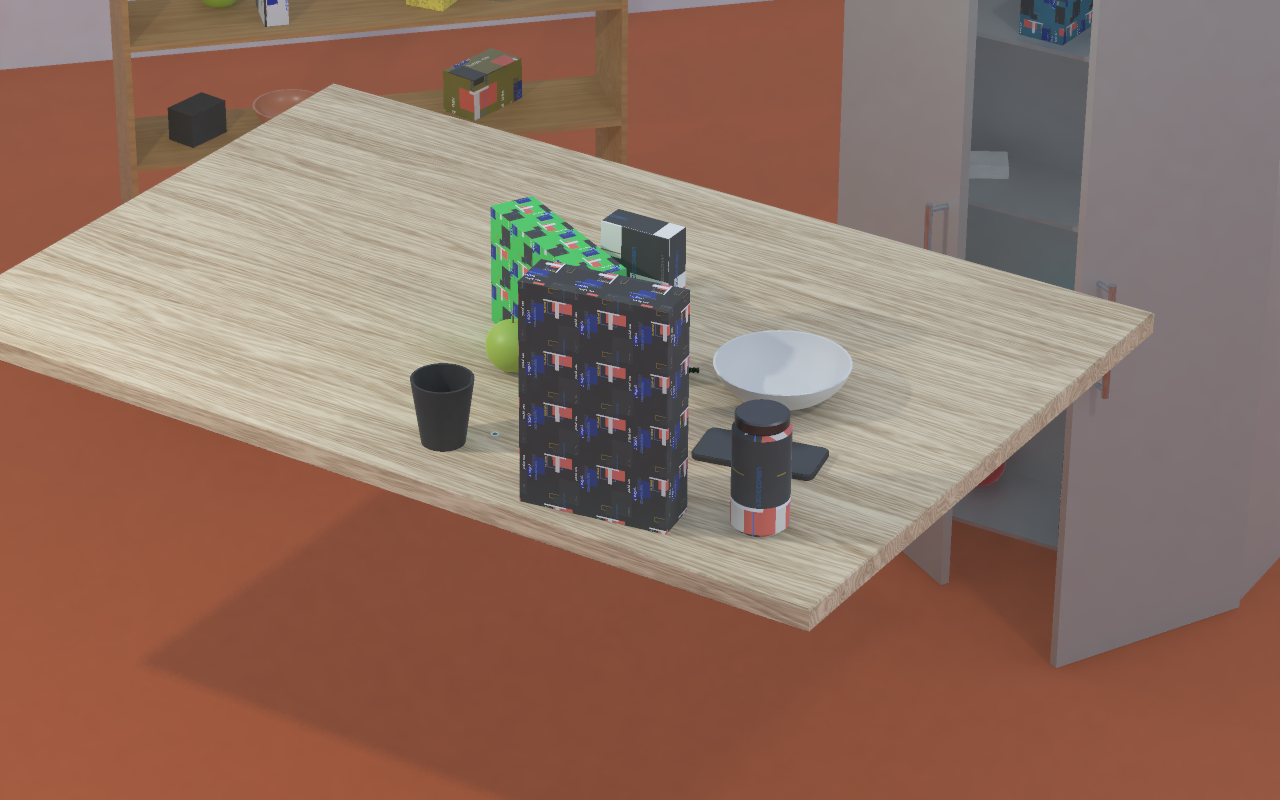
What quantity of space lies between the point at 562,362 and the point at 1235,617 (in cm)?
161.0

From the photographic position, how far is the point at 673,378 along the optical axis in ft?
14.598

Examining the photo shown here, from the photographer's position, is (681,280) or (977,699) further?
(977,699)

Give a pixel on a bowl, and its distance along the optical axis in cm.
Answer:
(783, 367), 486.2 cm

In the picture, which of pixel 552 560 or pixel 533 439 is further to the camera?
pixel 552 560

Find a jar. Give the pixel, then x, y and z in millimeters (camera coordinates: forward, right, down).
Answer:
[761, 468], at (4477, 135, 76)

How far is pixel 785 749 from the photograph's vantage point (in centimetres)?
544.2

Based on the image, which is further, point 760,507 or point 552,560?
point 552,560

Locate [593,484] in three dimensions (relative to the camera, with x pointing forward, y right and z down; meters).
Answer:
(4.539, -0.052, 0.095)

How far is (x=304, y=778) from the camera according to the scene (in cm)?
537.3

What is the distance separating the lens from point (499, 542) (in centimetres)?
591.7

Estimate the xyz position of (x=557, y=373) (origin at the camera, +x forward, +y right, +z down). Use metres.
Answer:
(4.491, -0.092, -0.029)

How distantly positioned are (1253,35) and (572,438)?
50.79 inches

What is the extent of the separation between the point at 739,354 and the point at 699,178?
2.184 m

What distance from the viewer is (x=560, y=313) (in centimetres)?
445.4

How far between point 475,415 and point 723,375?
0.984ft

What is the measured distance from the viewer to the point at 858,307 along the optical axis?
5022 millimetres

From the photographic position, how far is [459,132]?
5469mm

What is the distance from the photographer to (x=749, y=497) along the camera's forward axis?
14.757 feet
